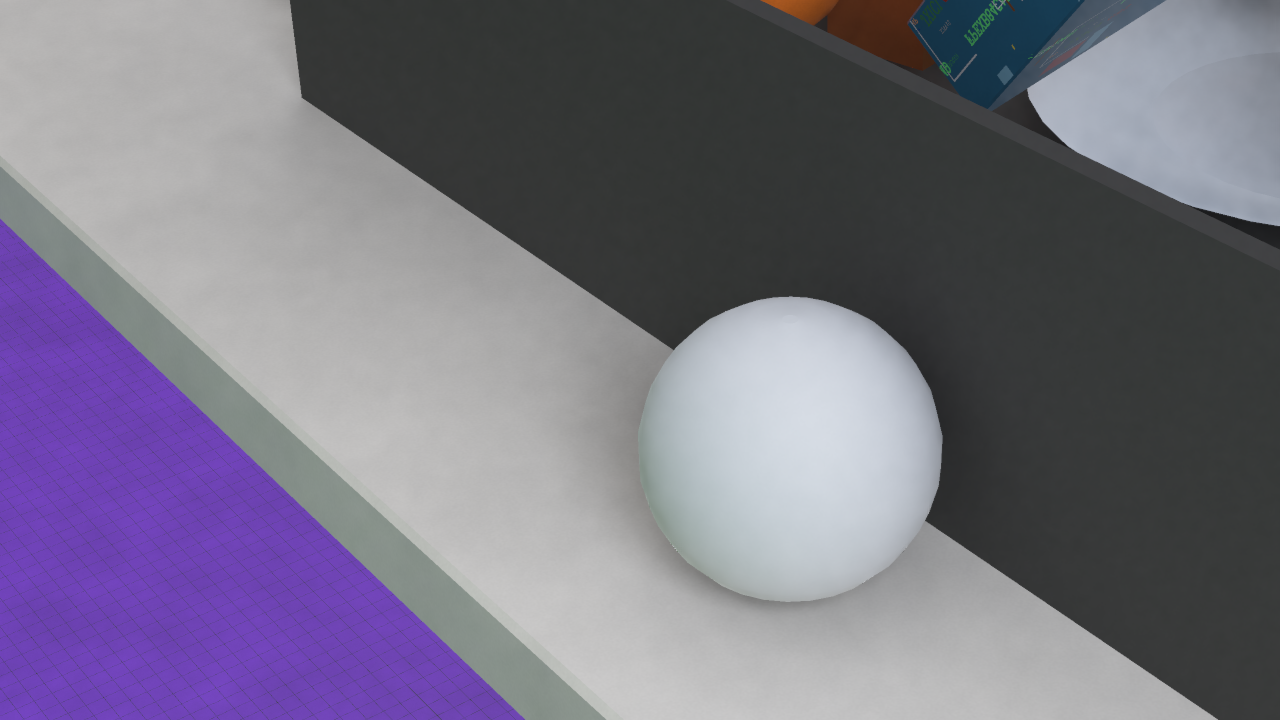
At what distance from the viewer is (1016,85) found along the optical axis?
641 millimetres

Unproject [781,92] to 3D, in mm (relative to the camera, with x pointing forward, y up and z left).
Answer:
(572, 68, -36)

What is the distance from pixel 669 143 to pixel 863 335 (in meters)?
0.12

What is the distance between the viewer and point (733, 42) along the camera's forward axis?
1.907ft

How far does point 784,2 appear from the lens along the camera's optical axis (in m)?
0.76

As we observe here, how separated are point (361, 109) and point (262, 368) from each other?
148 mm

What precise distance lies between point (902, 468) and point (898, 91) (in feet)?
0.30

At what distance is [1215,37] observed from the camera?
0.81 metres

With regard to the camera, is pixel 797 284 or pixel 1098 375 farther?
pixel 797 284

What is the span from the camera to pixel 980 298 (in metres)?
0.54

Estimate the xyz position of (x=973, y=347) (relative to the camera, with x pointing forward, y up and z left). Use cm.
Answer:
(54.4, 0.3, -8.1)

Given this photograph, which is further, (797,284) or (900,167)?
(797,284)

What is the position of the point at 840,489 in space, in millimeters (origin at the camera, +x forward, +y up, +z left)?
(515, -30, -46)

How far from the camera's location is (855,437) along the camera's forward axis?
1.690 ft

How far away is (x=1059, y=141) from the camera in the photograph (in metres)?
0.76

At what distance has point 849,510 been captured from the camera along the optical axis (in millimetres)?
517

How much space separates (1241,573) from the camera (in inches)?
19.45

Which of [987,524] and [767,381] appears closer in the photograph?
[767,381]

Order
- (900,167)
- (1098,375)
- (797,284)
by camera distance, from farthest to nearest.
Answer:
(797,284) > (900,167) > (1098,375)

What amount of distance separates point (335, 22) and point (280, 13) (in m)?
0.12

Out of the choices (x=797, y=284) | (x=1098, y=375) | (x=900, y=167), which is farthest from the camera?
(x=797, y=284)

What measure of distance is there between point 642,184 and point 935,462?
14.9 cm

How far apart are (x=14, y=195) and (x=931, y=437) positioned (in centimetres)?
38.4
